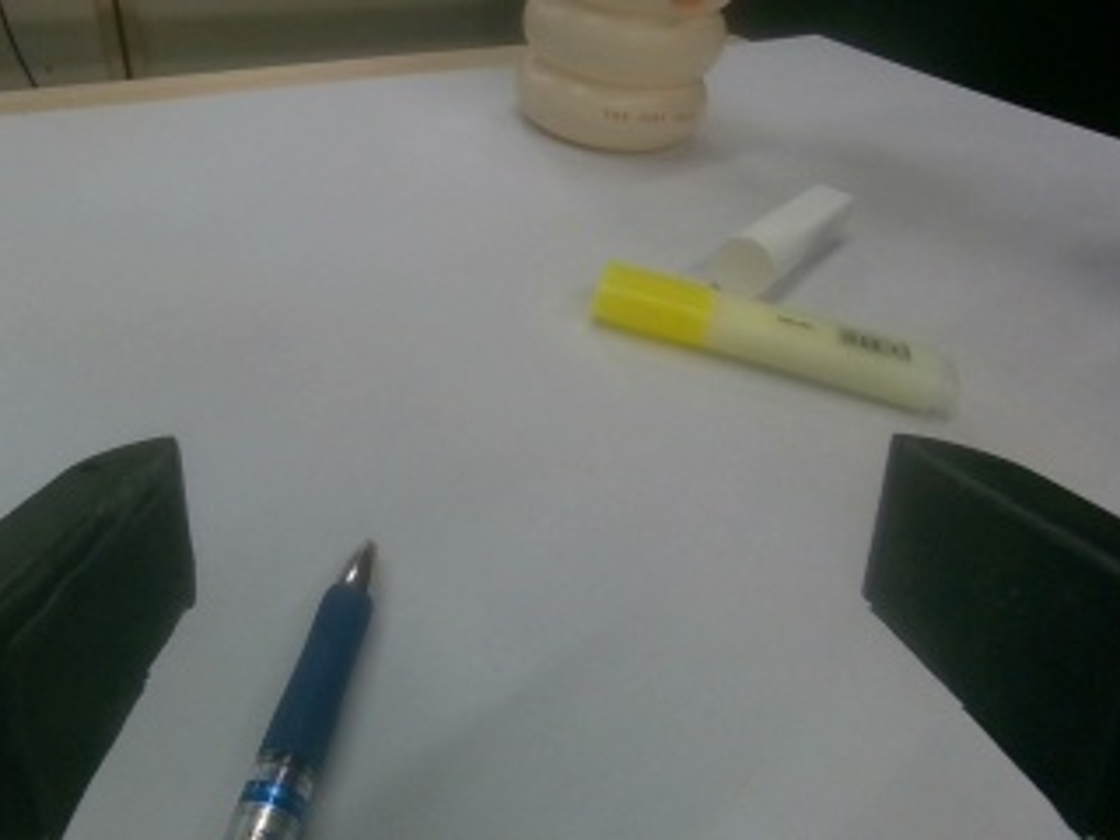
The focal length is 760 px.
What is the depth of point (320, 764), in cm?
14.2
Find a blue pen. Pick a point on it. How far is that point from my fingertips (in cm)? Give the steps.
Where the fingertips would meet: pixel (520, 470), depth: about 11.4 cm
Blue pen: pixel (316, 687), depth: about 14.8 cm
Forward = object depth - fingertip depth = 14.8 - 11.4 = 3.4 cm
Right of the fingertips: about -3.7 cm
Down from the fingertips: about 4.5 cm
Distance = sqrt(forward^2 + right^2 + down^2) = sqrt(3.4^2 + (-3.7)^2 + 4.5^2) = 6.7 cm
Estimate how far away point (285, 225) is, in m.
0.304
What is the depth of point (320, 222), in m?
0.308
